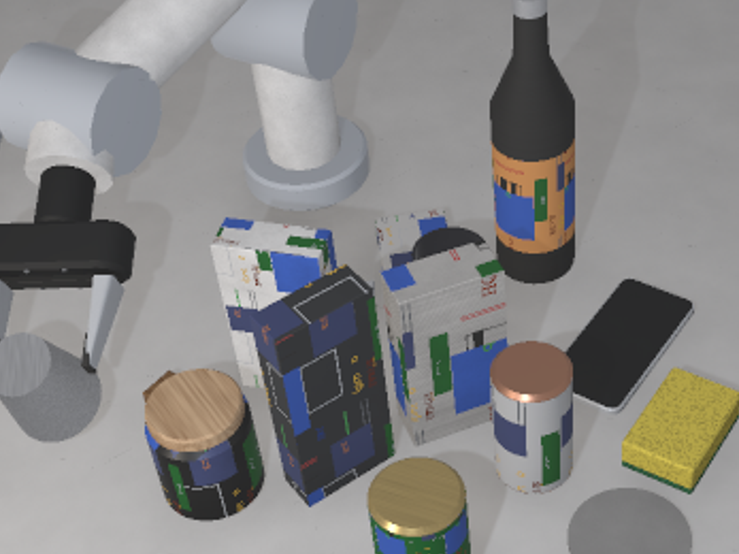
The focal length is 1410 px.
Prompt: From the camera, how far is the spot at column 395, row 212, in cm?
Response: 145 centimetres.

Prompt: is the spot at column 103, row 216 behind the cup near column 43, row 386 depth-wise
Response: Yes.

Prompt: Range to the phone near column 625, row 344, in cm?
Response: 127 centimetres.

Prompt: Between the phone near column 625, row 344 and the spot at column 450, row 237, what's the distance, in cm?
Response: 19 centimetres.

